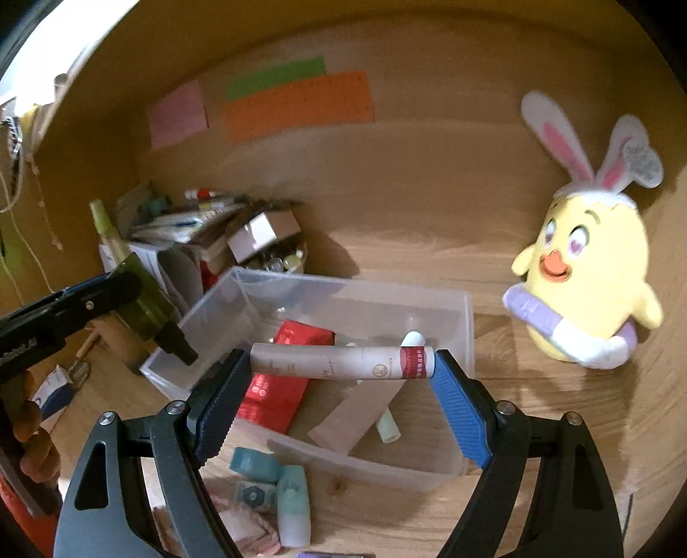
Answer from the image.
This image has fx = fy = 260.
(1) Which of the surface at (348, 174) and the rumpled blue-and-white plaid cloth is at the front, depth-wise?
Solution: no rumpled blue-and-white plaid cloth in this image
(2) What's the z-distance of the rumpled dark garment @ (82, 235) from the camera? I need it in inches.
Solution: rumpled dark garment not visible
(3) Where in the image can you see a beige tube?
Solution: (357, 414)
